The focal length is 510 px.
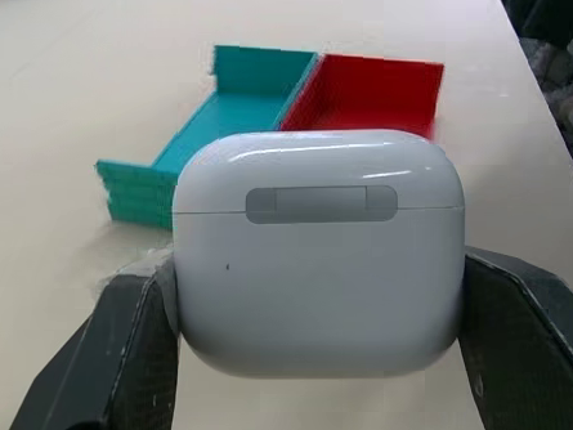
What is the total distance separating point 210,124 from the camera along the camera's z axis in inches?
13.87

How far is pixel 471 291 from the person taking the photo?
0.091 meters

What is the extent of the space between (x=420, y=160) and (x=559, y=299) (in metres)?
0.031

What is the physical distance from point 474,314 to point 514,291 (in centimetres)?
1.4

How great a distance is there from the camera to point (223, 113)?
364mm

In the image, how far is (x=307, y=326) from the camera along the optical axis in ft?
0.287

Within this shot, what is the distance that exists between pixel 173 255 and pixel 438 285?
0.047m

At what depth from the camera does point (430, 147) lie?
3.60 inches

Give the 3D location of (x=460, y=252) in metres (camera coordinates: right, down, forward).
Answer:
(0.029, 0.007, 0.089)

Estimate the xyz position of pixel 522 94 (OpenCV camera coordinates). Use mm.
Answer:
(175, -90, 394)

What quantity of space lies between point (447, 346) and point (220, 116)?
294mm

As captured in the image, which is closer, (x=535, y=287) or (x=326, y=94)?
(x=535, y=287)

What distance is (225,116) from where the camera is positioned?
36.0cm

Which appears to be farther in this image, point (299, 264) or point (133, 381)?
point (299, 264)

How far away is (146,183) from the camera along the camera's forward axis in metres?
0.246

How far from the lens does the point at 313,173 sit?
0.088m

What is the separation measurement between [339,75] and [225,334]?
282 millimetres

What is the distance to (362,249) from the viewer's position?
0.285ft

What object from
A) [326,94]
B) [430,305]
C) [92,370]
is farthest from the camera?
[326,94]

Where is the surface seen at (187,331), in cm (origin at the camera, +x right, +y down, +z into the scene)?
(-1.8, 2.1, 9.1)

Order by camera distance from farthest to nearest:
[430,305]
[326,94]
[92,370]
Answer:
[326,94] > [430,305] > [92,370]

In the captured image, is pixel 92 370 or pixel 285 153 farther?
pixel 285 153
